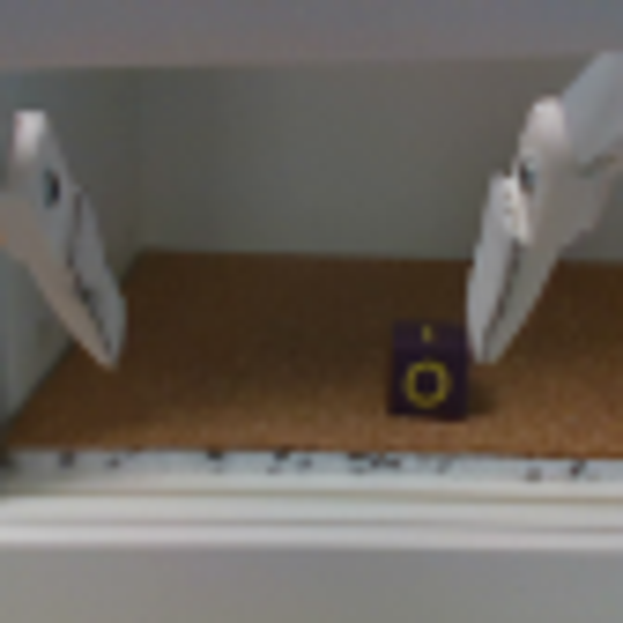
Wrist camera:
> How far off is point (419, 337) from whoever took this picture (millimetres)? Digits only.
357
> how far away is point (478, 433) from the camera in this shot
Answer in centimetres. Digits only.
34.7
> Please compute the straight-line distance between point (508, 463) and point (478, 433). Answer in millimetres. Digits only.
19
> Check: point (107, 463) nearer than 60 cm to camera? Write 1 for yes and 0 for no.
1
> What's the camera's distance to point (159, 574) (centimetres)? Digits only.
29.2
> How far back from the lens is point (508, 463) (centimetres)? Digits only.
33.5
